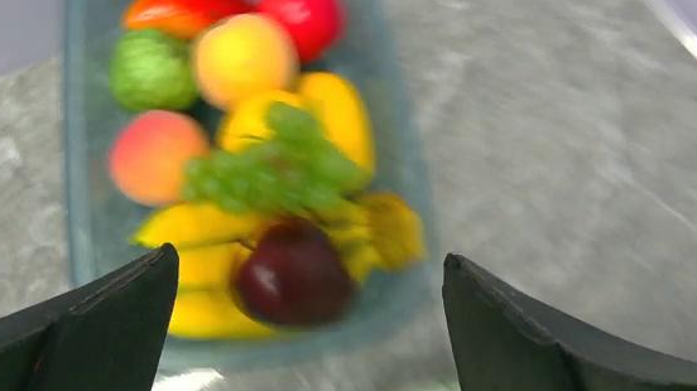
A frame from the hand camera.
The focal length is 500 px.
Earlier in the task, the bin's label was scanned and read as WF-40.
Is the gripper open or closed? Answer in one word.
Open
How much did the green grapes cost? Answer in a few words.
Can't tell from the photo.
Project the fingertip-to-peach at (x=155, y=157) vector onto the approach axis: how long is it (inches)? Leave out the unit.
6.6
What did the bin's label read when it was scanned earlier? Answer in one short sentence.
The bin's label read WF-40.
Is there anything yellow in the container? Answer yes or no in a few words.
Yes, there is.
